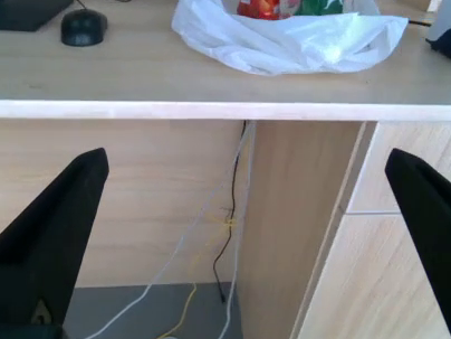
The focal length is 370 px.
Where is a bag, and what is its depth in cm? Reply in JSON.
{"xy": [343, 43], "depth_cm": 32.8}
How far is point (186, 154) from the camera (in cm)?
91.7
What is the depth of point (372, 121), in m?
0.382
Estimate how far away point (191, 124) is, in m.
0.866
